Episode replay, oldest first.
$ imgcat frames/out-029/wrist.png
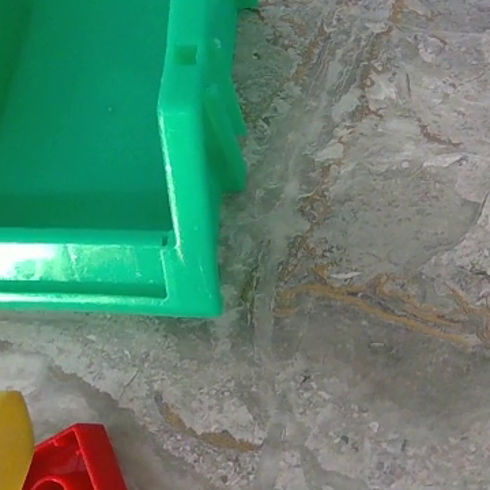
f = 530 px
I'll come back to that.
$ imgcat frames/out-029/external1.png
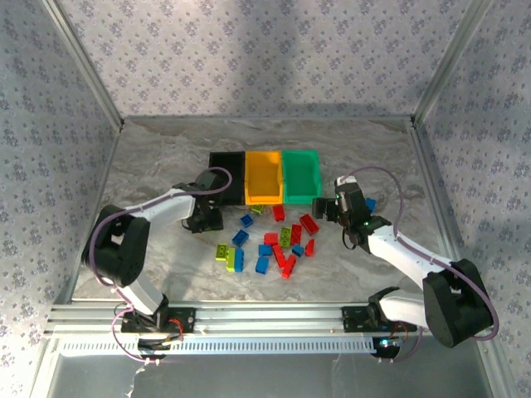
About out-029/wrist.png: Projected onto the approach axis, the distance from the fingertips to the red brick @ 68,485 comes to 1.4 inches.
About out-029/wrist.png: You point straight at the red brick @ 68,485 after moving 2.5 inches to the left and 2.6 inches down.
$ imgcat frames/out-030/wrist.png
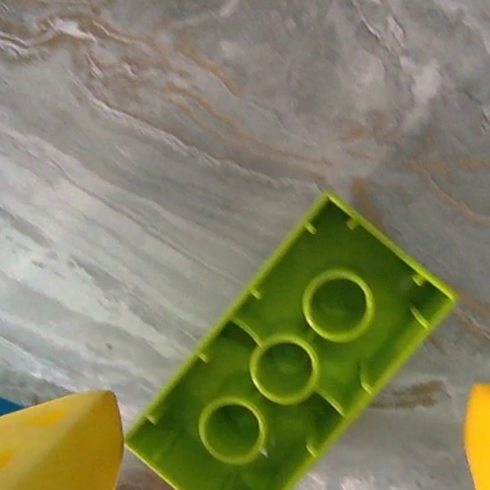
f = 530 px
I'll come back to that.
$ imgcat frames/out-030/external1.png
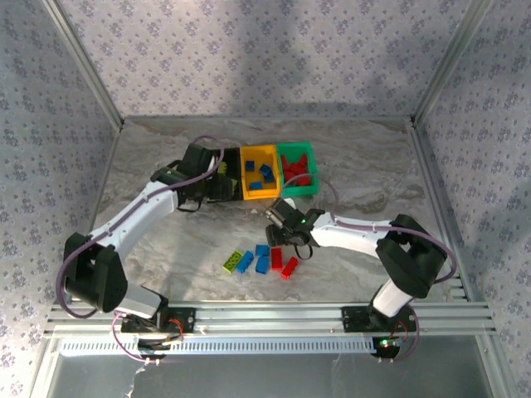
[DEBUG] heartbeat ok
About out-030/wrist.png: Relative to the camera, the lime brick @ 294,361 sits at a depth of 4.1 inches.
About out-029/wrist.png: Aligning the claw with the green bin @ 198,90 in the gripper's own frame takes 0.9 inches to the left and 1.7 inches up.
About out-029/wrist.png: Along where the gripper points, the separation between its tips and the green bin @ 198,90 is 2.5 inches.
